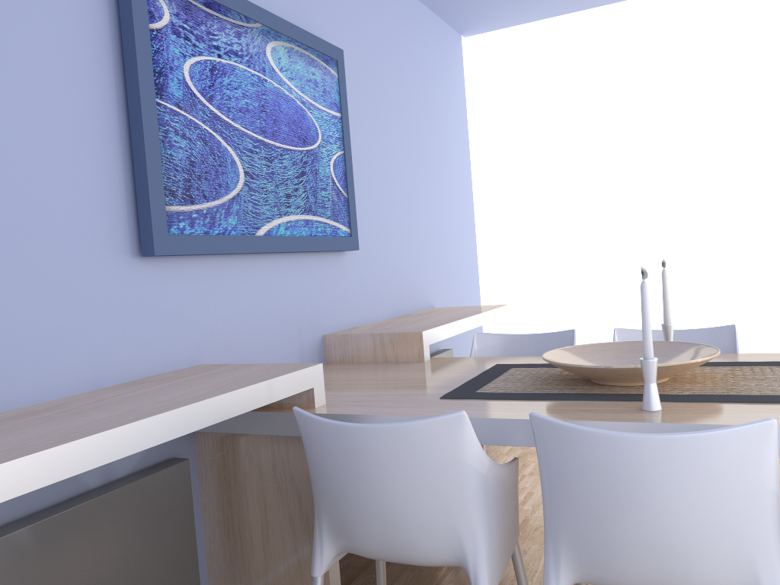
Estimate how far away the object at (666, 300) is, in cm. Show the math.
Edges: (664, 261), (666, 341)
Real size ≈ 27.3 cm
Size in pixels = √((666 − 664)² + (341 − 261)²) = 80 px
Focal length ≈ 680 px
Depth = focal length × real size / size in pixels = 680 × 27.3 / 80 = 232.1 cm
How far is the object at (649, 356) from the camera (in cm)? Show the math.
Edges: (643, 267), (650, 412)
Real size ≈ 34.6 cm
Size in pixels = √((650 − 643)² + (412 − 267)²) = 145 px
Depth = focal length × real size / size in pixels = 680 × 34.6 / 145 = 162.3 cm
